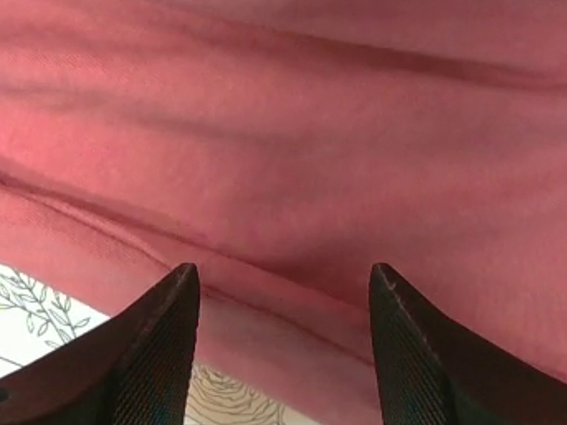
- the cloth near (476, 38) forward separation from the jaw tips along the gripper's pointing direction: 3.5 cm
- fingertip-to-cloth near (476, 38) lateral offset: 4.2 cm right
